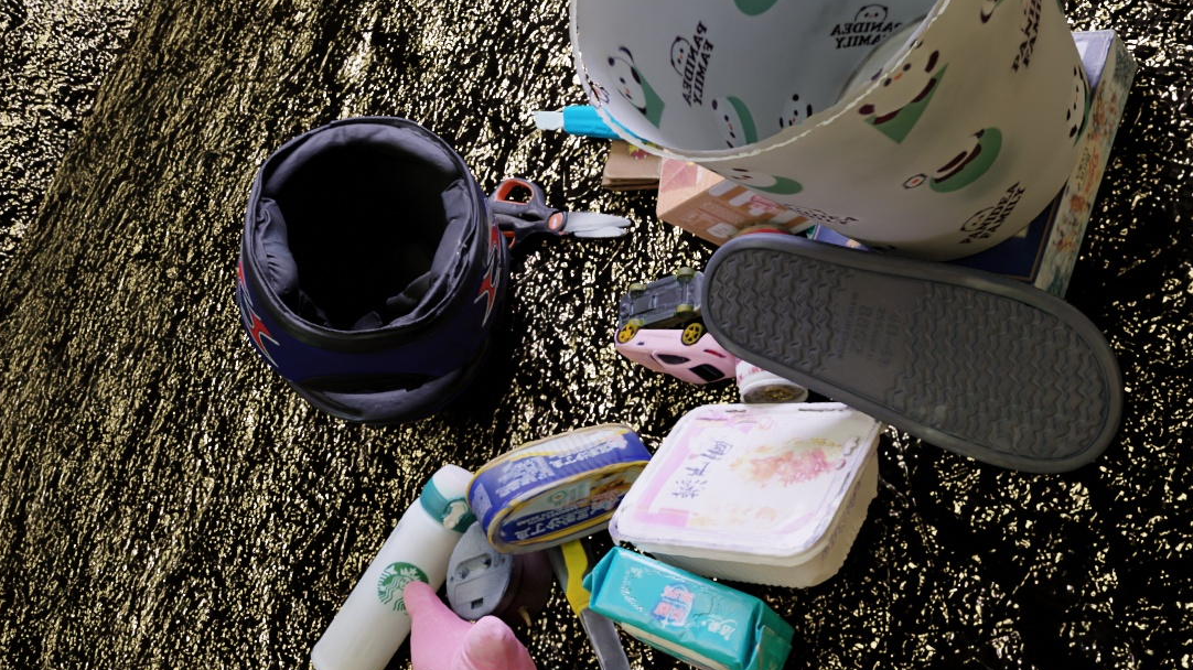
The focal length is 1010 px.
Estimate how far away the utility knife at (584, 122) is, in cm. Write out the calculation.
Opposite edges: (536, 125), (623, 136)
Physical size parallel to the image plane ≈ 8.2 cm
Apparent size = √((623 − 536)² + (136 − 125)²) = 88 px
Distance = focal length × physical size / apparent size = 1010 × 8.2 / 88 = 94.1 cm
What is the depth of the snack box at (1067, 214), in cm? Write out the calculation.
Opposite edges: (1093, 32), (1011, 278)
Physical size parallel to the image plane ≈ 17.9 cm
Apparent size = √((1093 − 1011)² + (278 − 32)²) = 259 px
Distance = focal length × physical size / apparent size = 1010 × 17.9 / 259 = 69.8 cm
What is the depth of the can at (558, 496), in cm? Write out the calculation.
Opposite edges: (472, 510), (651, 455)
Physical size parallel to the image plane ≈ 14.5 cm
Apparent size = √((651 − 472)² + (510 − 455)²) = 187 px
Distance = focal length × physical size / apparent size = 1010 × 14.5 / 187 = 78.3 cm
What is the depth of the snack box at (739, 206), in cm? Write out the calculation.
Opposite edges: (663, 158), (811, 226)
Physical size parallel to the image plane ≈ 12.6 cm
Apparent size = √((811 − 663)² + (226 − 158)²) = 163 px
Distance = focal length × physical size / apparent size = 1010 × 12.6 / 163 = 78.1 cm
